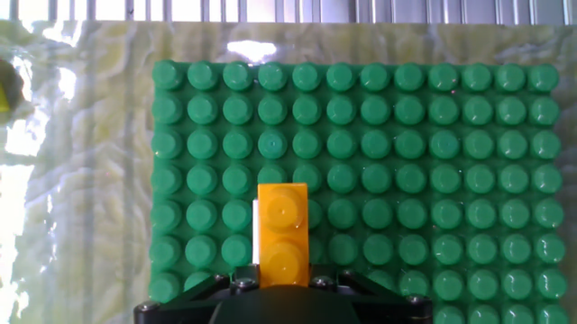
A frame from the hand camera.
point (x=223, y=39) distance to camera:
0.435 m.
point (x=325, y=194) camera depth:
0.371 m.
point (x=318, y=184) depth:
0.366 m.
